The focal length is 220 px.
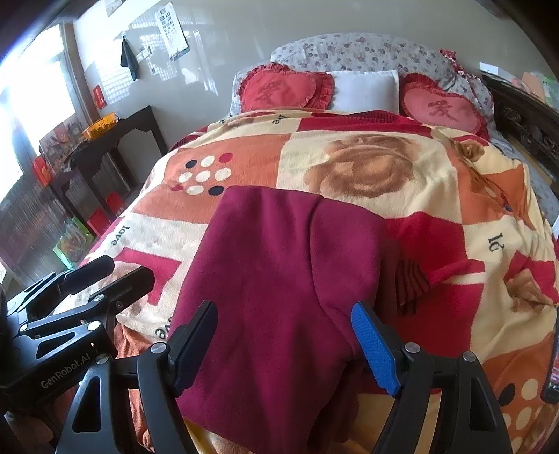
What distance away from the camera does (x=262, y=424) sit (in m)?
0.098

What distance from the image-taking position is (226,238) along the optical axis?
21.6 centimetres

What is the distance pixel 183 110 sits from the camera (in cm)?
130.0

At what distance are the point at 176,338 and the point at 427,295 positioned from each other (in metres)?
0.218

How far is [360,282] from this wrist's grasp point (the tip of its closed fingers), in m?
0.068

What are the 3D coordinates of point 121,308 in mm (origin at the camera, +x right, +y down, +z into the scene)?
(-94, 36, 98)

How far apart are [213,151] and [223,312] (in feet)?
1.332

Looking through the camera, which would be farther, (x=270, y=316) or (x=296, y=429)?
(x=270, y=316)

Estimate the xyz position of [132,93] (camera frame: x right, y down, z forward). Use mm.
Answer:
(-1288, -1336, 1169)

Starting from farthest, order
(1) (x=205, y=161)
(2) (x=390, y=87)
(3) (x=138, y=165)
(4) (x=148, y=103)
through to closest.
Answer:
(3) (x=138, y=165) → (4) (x=148, y=103) → (2) (x=390, y=87) → (1) (x=205, y=161)

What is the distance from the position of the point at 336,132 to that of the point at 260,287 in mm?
353

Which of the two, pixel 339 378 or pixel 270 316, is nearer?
pixel 339 378

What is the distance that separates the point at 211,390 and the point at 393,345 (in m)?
0.118

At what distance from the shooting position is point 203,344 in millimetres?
88

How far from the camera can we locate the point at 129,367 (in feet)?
0.198

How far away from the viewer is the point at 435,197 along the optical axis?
0.780 ft

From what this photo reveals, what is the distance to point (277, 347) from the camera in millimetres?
134

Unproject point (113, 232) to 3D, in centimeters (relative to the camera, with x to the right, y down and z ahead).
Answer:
(-36.8, -3.3, 36.6)

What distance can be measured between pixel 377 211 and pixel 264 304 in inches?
7.66

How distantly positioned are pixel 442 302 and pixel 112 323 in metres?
0.269

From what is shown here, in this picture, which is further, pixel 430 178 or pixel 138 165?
pixel 138 165

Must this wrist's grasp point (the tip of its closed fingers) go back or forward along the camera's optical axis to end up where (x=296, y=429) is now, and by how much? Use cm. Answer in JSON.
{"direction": "back", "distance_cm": 3.8}

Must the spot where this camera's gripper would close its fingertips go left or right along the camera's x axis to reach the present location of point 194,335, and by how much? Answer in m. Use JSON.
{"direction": "left", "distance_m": 0.039}

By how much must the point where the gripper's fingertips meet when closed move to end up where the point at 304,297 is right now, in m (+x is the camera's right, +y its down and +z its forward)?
(0.017, 0.003, 0.033)

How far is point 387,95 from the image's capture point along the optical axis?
0.607 meters

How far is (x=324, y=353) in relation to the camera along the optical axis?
4.81 inches

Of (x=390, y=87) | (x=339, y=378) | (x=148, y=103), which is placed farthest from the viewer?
(x=148, y=103)
